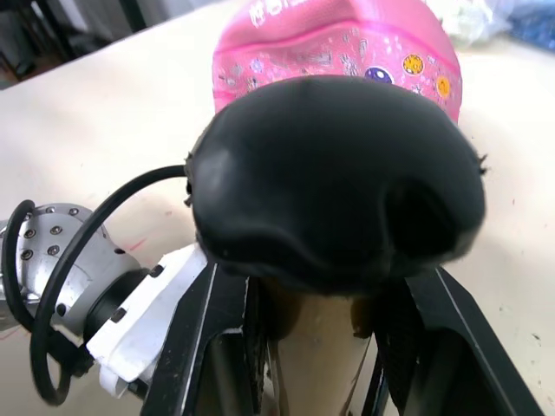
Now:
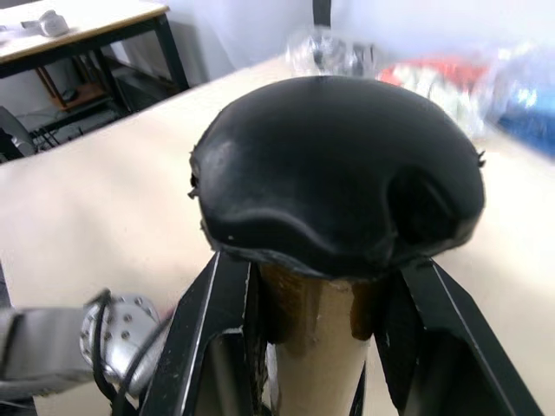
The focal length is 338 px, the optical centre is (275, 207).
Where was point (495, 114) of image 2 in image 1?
[501, 14]
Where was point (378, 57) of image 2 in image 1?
out of view
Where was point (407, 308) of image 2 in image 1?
on the gripper
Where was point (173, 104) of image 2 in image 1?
[129, 44]
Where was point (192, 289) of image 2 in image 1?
on the gripper
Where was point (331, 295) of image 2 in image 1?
on the gripper
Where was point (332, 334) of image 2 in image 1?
on the gripper
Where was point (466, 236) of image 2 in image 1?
on the gripper
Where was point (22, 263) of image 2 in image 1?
out of view
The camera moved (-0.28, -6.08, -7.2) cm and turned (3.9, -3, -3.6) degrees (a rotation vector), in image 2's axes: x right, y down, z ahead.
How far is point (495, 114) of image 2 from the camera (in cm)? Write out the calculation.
Match in image 1: (501, 14)
Lens distortion: too large to triangulate
Estimated depth ≈ 48.9 cm
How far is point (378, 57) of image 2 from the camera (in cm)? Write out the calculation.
Match in image 1: out of view, so can't triangulate
Estimated depth ≈ 69.6 cm
